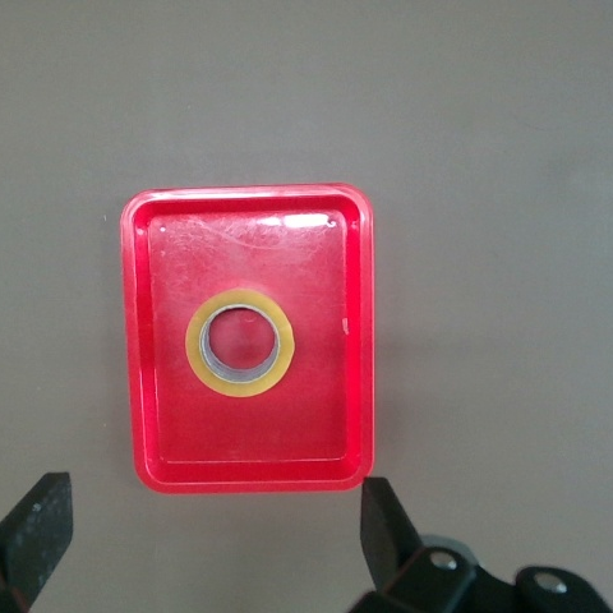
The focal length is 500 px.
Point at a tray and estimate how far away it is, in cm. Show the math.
Pixel: (161, 434)
Endpoints: (245, 188), (256, 492)
Size in the image = √((256 - 245)² + (492 - 188)²) = 304 px
True size ≈ 33.2 cm
Depth = focal length × true size / size in the image = 500 × 33.2 / 304 = 54.6 cm
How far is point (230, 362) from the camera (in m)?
0.56
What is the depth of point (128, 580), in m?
0.59
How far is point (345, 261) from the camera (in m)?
0.55
